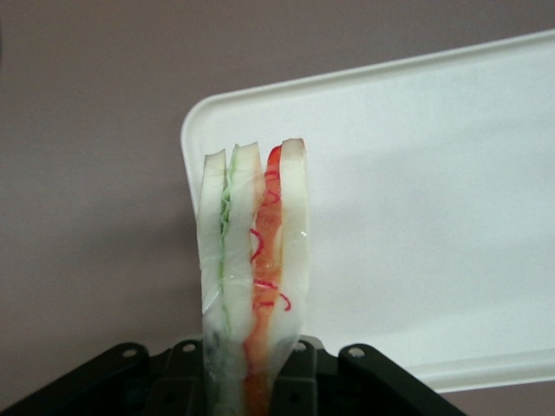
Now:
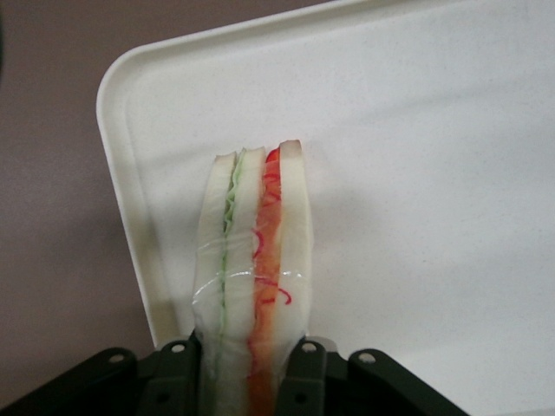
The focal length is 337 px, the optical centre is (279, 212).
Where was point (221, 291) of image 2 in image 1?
moved
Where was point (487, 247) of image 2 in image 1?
[450, 238]
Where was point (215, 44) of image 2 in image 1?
[264, 95]
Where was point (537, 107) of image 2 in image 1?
[483, 142]
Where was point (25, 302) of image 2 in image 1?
[120, 271]
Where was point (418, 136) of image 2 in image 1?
[402, 160]
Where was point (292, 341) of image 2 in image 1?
moved
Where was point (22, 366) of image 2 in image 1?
[115, 317]
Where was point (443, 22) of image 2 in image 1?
[420, 84]
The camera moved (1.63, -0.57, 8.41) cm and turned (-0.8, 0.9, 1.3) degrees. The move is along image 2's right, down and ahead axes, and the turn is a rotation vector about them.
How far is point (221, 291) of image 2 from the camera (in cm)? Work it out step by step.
Match in image 1: it moved, so can't triangulate
Depth by eye: about 12.4 cm
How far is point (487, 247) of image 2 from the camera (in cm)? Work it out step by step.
Match in image 1: (450, 238)
Lens distortion: small
Without the rotation = (450, 238) rotated by (0.8, -0.9, -1.3) degrees = (444, 229)
Parallax in x = 444 - 487 = -43 px
Pixels from centre = 444 - 279 = 165 px
Depth = (focal length * move right - pixels from centre * move ahead) / parallax = (337 * 1.63 - 165 * 8.41) / (-43) = (549.31 - 1387.65) / (-43) = -838.34 / (-43) = 19.5 cm
